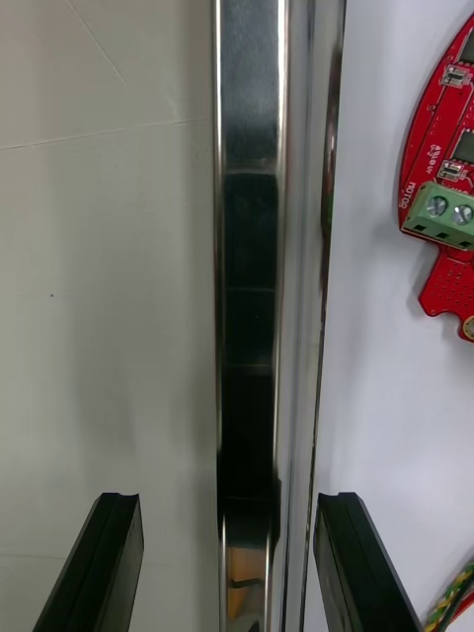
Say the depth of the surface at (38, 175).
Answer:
10 centimetres from the camera.
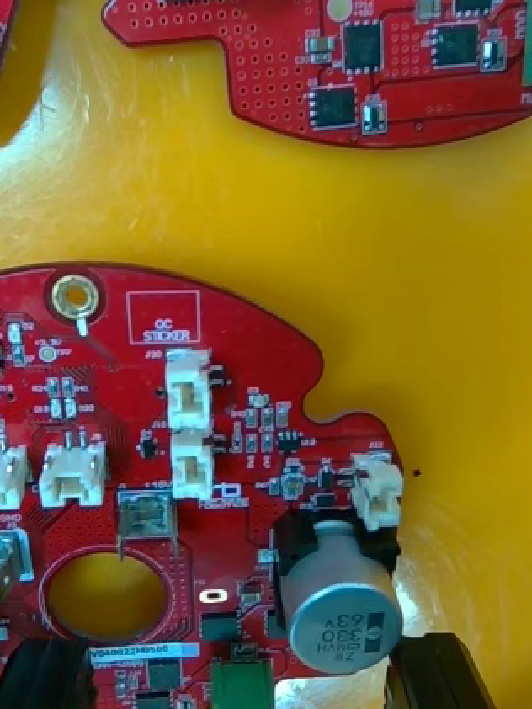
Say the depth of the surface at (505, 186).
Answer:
10 centimetres from the camera.
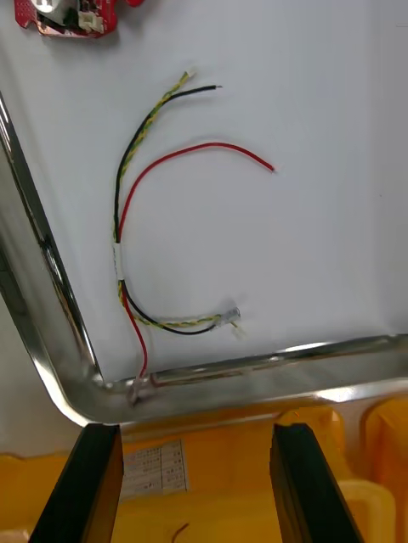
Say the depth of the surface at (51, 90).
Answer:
17 centimetres from the camera.
